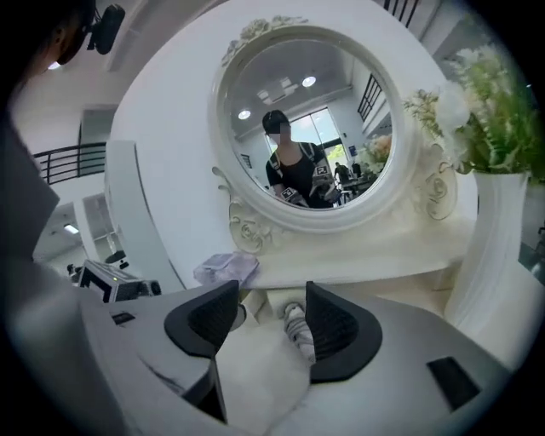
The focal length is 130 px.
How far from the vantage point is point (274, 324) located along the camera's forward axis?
244 mm

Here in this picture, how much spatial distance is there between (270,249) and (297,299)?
0.18 m

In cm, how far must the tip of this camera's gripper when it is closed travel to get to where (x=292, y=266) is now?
21.0

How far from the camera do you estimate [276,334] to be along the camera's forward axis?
0.22 m

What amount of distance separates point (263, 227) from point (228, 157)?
0.759ft

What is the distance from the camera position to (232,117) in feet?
1.09

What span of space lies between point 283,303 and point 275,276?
6.3 centimetres

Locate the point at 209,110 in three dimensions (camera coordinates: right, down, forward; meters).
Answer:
(-0.207, -0.348, 0.319)

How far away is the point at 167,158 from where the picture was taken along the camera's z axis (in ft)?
1.60

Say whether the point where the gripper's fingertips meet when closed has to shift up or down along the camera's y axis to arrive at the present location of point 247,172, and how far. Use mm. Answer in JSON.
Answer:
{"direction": "up", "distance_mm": 183}

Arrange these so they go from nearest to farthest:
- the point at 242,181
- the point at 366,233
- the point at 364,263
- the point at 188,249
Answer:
1. the point at 364,263
2. the point at 366,233
3. the point at 242,181
4. the point at 188,249

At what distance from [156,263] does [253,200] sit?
40.49 inches

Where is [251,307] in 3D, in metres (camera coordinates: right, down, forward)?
(-0.048, 0.200, 0.249)

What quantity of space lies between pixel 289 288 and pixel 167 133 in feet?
2.63

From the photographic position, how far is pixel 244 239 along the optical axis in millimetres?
402

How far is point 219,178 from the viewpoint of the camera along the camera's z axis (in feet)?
1.25

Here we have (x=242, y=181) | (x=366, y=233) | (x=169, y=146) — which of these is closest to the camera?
(x=366, y=233)

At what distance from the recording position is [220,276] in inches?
9.86

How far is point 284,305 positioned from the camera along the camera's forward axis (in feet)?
0.77

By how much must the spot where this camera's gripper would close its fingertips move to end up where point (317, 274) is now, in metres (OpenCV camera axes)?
(0.096, 0.063, 0.134)

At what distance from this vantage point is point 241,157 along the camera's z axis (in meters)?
0.35

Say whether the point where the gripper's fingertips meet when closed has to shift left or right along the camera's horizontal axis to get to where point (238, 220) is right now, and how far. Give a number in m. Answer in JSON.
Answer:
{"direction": "left", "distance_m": 0.100}

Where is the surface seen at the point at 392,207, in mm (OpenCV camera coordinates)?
(259, -22, 221)

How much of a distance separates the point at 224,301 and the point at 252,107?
17.76 inches

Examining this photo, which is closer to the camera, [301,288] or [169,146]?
[301,288]

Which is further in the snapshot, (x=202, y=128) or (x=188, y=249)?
(x=188, y=249)

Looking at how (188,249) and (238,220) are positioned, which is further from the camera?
(188,249)
